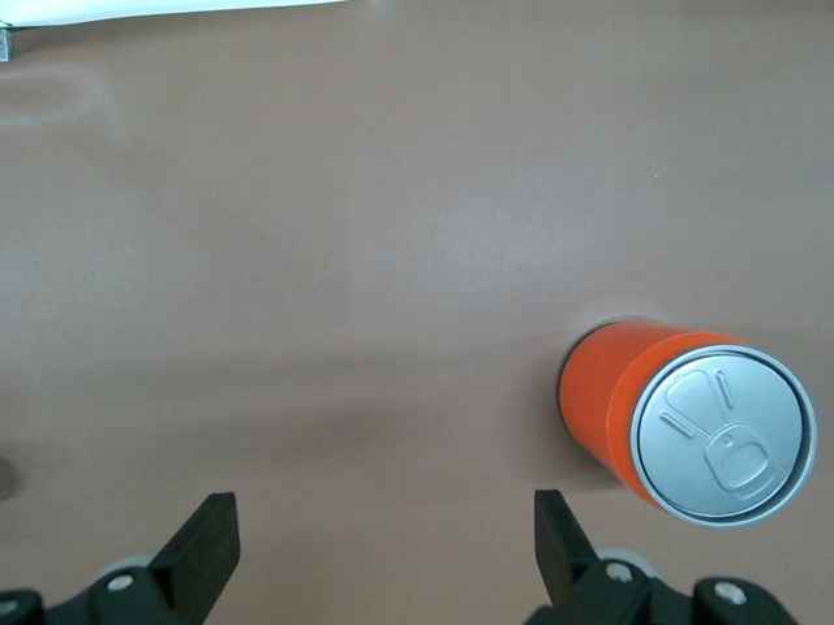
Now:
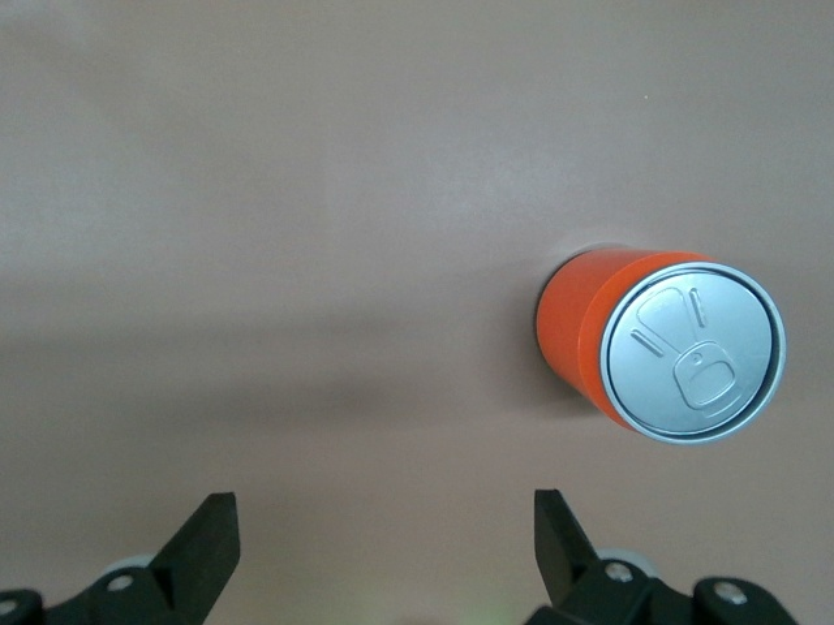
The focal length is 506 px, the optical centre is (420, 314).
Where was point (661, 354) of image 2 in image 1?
[691, 436]
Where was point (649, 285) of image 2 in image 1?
[677, 367]
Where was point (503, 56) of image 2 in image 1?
[520, 141]
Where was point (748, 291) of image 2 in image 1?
[776, 373]
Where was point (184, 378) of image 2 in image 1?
[208, 453]
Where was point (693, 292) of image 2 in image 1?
[720, 374]
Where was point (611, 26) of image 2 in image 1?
[621, 112]
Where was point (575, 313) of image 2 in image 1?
[601, 391]
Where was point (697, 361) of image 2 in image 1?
[728, 443]
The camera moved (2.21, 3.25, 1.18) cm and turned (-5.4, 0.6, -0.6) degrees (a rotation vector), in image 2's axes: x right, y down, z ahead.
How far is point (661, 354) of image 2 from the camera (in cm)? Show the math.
Same point in image 1: (691, 436)
Lens distortion: small
With the camera's turn undone = (691, 436) rotated by (5.4, -0.6, 0.6) degrees = (678, 389)
Shift in y = 389 − 354 = 35 px
Pixels from centre = 389 − 314 = 75 px
Depth = (focal length × move down − pixels from centre × move ahead) / shift = (506 × 3.25 − 75 × 1.18) / 35 = (1644.5 − 88.5) / 35 = 1556 / 35 = 44.5 cm
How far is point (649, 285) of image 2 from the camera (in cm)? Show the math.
Same point in image 1: (677, 367)
Lens distortion: small
With the camera's turn undone = (677, 367) rotated by (5.4, -0.6, 0.6) degrees = (669, 322)
Shift in y = 322 − 285 = 37 px
Pixels from centre = 322 − 314 = 8 px
Depth = (focal length × move down − pixels from centre × move ahead) / shift = (506 × 3.25 − 8 × 1.18) / 37 = (1644.5 − 9.44) / 37 = 1635.06 / 37 = 44.2 cm
